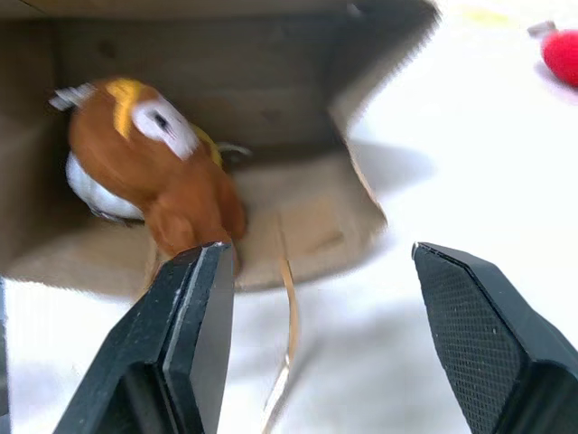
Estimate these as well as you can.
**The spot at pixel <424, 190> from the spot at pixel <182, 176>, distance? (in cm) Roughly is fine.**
16 cm.

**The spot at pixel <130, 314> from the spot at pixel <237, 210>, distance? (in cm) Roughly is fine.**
14 cm.

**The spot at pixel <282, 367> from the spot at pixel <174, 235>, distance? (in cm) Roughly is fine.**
8 cm.

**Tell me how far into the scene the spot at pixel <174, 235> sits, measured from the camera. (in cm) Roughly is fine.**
17 cm.

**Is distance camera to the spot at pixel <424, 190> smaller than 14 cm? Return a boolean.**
False

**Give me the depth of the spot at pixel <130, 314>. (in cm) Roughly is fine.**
6 cm.

